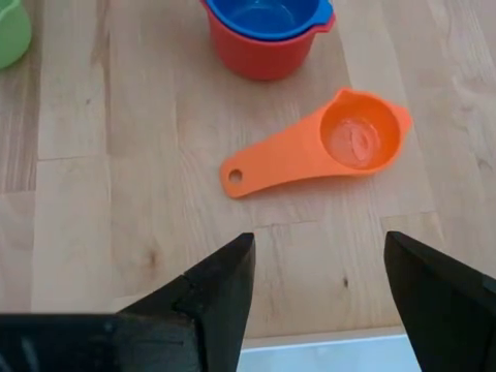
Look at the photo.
Query: Please give the horizontal and the vertical move that line up the jaws with the green cup at (x=1, y=14). In metres, please.
Result: left 0.191 m; up 0.084 m
Query: I need to know whether the orange cup at (x=343, y=143) is less than 0.4 m from the hand's fingertips. True or false?
Result: true
Query: how far till the fingertips are even with the red cup at (x=260, y=60)
In metres, please.
Result: around 0.153 m
Query: Is the red cup at (x=260, y=60) sitting left or right of the fingertips?
Result: left
Query: How far in front of the tool tip does the green cup at (x=1, y=14) sit along the tool axis, ignoring sideways offset in metres?
Result: around 0.136 m
Query: In the wrist camera image, does the gripper need to move up or down to point straight at the red cup at (x=260, y=60)?
Result: up
